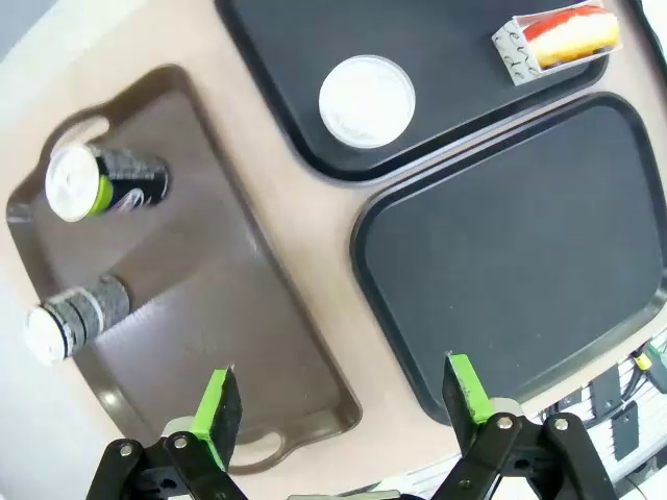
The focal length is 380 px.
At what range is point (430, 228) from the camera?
1.061ft

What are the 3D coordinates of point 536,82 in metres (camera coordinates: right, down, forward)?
(0.186, -0.157, 0.286)

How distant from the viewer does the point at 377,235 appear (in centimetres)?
32.7

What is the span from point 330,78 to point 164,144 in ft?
0.656

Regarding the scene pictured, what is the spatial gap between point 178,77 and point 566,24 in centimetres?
32.0

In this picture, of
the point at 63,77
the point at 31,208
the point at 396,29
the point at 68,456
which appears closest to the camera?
the point at 396,29

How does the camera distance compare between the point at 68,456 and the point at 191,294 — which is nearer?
the point at 191,294

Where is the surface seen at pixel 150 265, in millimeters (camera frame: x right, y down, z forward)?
(-180, 10, 342)

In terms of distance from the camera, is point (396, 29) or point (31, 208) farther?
point (31, 208)

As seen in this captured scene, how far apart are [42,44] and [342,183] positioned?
1.306ft

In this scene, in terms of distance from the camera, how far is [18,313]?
0.370 m

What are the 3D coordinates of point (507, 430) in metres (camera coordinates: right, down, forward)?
(0.053, 0.054, 0.098)

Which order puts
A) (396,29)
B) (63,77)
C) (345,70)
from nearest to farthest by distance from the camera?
(345,70) → (396,29) → (63,77)

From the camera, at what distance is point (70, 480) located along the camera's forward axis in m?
0.448

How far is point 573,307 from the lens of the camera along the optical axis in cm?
33.4

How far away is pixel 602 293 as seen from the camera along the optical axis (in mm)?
329

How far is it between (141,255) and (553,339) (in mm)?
429

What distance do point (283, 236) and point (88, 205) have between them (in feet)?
0.556

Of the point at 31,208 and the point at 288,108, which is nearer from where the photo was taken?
the point at 288,108

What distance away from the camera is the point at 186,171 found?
0.321 meters

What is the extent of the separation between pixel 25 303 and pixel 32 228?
0.106 metres

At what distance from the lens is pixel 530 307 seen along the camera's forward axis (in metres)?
0.335

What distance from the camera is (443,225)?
32.2 cm
